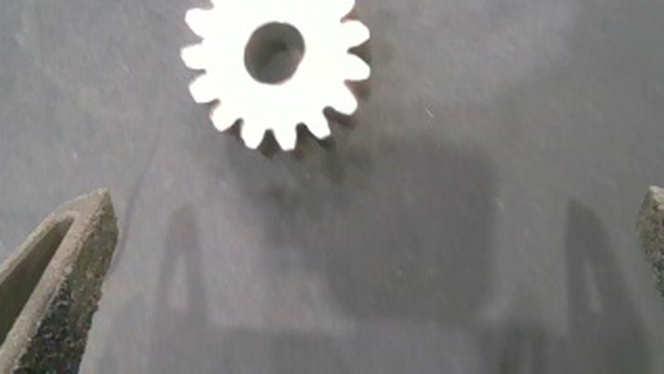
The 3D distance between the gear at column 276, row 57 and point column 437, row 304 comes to 74 millimeters.
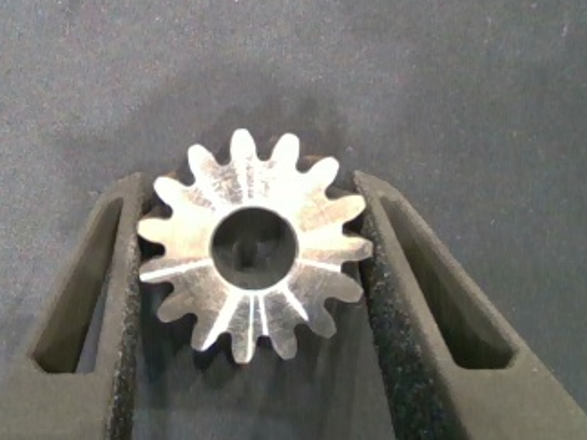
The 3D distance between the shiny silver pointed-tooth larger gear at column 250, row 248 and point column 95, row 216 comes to 32 millimeters.
